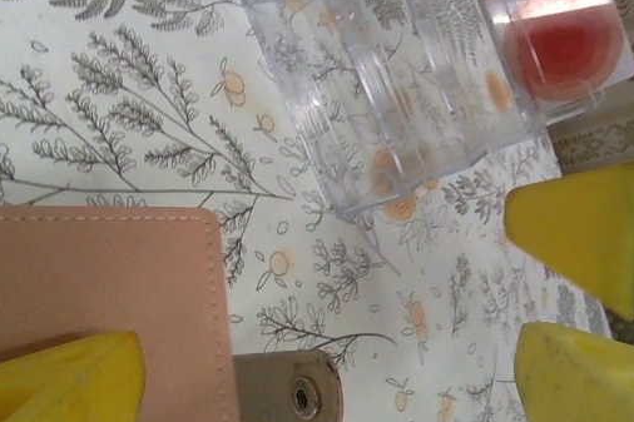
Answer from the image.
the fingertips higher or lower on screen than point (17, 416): Higher.
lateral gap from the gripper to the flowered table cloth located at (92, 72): 6.9 centimeters to the left.
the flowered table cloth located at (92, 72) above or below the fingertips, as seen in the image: Above.
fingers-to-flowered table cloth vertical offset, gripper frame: 3.7 centimeters up.
